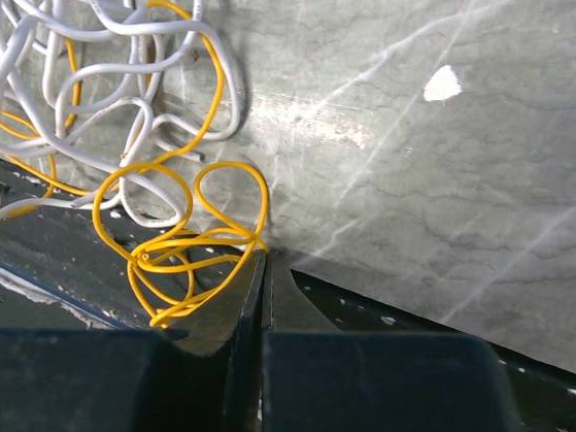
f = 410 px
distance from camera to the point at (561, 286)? I'd say 115mm.
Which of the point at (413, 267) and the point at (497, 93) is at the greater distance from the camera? The point at (413, 267) sits farther back.
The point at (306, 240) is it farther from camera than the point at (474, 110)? Yes
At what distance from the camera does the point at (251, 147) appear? Depth: 138mm.
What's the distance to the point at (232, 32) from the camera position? 127mm from the camera.
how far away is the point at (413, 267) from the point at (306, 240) Roughly 37mm.
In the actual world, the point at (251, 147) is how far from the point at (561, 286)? Just about 102mm.
